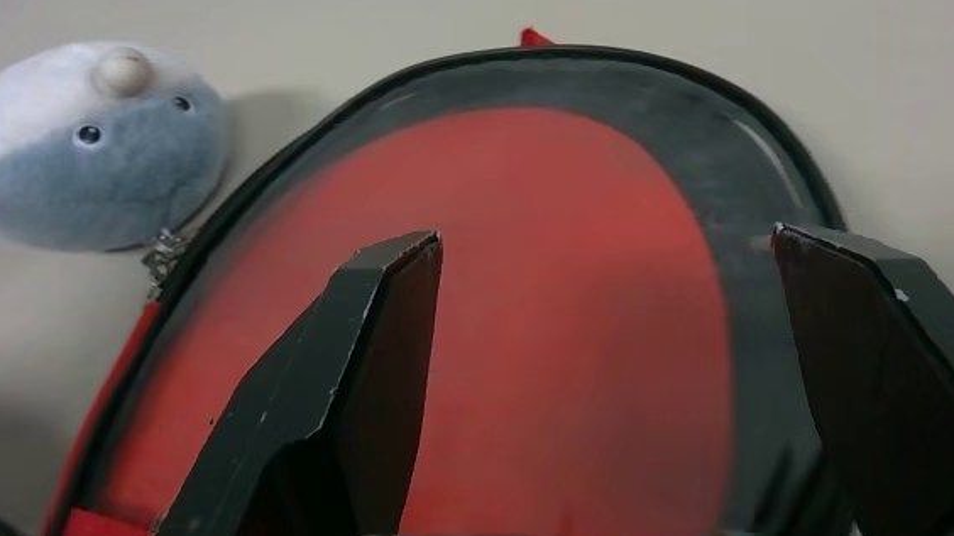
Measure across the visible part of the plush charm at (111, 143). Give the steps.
Physical size ≈ 7.5 cm
Opposite edges: (111, 43), (111, 249)
Size in pixels = 249 − 43 = 206 px
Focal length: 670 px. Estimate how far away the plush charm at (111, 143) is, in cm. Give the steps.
Depth = focal length × physical size ÷ size in pixels = 670 × 7.5 ÷ 206 = 24.4 cm
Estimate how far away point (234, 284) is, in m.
0.214
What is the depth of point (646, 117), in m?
0.199
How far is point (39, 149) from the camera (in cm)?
21.5
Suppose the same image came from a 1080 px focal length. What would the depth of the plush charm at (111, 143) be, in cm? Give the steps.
Depth = focal length × physical size ÷ size in pixels = 1080 × 7.5 ÷ 206 = 39.3 cm
